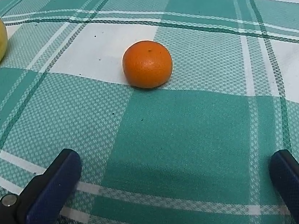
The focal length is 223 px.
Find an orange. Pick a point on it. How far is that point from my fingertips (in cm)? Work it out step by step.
Where the fingertips would meet: at (176, 149), depth ≈ 12.9 cm
Orange: at (148, 64), depth ≈ 13.3 cm
Forward = object depth - fingertip depth = 13.3 - 12.9 = 0.4 cm
Right of the fingertips ≈ -1.7 cm
Down from the fingertips ≈ -5.1 cm
Straight-line distance = √(forward² + right² + down²) = √(0.4² + (-1.7)² + (-5.1)²) = 5.4 cm
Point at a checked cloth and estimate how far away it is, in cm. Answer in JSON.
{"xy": [243, 122], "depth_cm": 12.7}
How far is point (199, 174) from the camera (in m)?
0.105
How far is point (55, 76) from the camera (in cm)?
15.3
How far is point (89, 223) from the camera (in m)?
0.085
